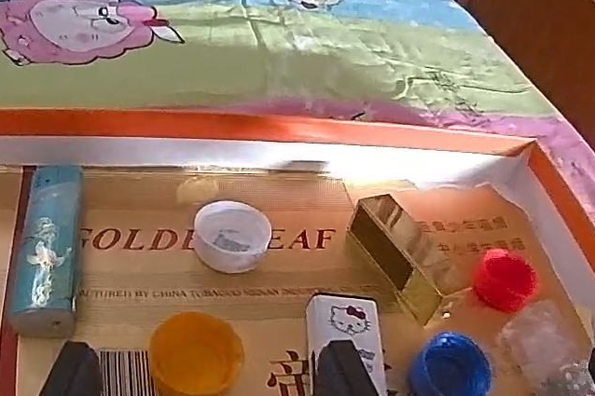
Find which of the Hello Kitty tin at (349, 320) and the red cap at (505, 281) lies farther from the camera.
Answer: The red cap.
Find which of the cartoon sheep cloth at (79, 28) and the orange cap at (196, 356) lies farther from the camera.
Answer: The cartoon sheep cloth.
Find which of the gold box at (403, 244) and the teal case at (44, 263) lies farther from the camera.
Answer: The gold box.
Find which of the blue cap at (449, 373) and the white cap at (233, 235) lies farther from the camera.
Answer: The white cap.
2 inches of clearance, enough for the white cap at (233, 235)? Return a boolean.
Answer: True
